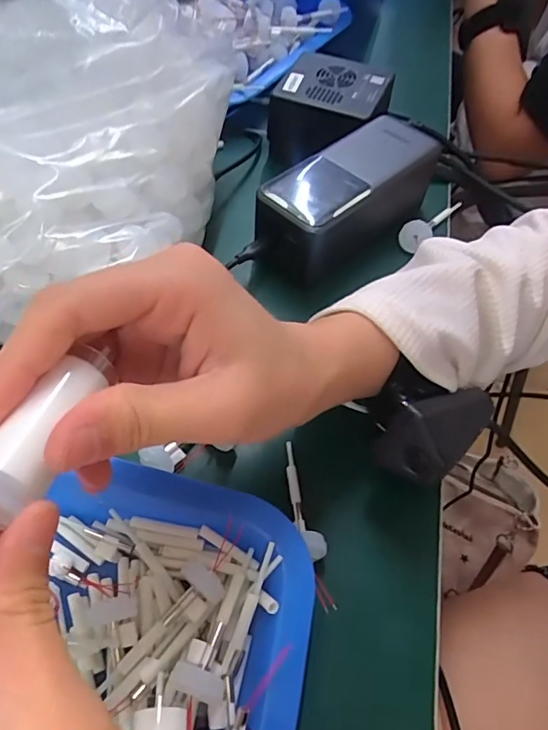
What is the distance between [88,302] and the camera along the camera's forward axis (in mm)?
137

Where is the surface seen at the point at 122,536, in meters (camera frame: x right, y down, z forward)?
(-0.068, 0.077, 0.211)

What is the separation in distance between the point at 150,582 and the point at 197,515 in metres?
0.034

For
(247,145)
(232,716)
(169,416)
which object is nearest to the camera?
(169,416)

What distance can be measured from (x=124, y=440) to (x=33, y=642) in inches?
2.10

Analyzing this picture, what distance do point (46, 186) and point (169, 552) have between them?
185mm

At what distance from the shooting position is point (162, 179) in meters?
0.285

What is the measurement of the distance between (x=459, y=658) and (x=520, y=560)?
505 millimetres

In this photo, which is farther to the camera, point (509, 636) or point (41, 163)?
point (509, 636)

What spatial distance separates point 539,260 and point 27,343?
252 mm

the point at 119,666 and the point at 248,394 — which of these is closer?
the point at 248,394

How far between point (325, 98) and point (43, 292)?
1.001 ft

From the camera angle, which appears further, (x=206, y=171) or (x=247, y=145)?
(x=247, y=145)

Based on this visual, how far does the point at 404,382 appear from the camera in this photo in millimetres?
230

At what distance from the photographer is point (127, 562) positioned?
0.211 metres

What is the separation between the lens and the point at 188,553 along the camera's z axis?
0.211 m

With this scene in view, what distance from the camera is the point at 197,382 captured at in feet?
0.499

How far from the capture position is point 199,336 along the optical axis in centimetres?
15.7

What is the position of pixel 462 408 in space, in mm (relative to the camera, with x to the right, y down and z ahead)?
(87, 21, 234)

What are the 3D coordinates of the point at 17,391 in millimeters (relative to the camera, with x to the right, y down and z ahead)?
(-69, 7, 128)

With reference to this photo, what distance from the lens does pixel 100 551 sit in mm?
209

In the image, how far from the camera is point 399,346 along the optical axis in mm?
216

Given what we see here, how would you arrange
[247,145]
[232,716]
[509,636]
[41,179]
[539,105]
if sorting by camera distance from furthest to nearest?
[539,105] → [247,145] → [509,636] → [41,179] → [232,716]
